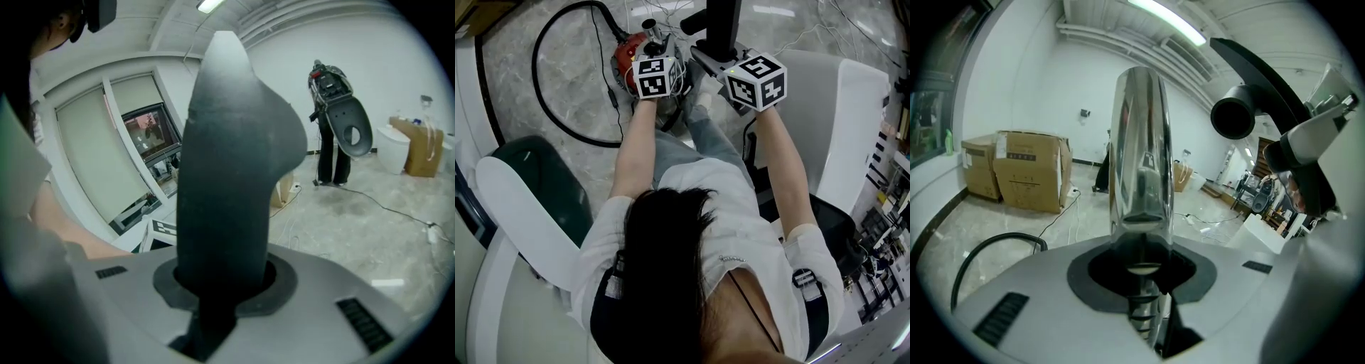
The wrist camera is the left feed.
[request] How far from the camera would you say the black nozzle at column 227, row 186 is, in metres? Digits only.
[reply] 0.054
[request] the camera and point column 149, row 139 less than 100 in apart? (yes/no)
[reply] Yes.
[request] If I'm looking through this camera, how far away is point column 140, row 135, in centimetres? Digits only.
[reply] 128.0
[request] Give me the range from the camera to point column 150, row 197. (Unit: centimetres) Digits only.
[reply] 138.2
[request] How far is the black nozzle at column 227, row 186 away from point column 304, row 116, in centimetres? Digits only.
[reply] 234.0
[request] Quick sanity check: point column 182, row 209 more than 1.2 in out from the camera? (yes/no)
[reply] Yes.
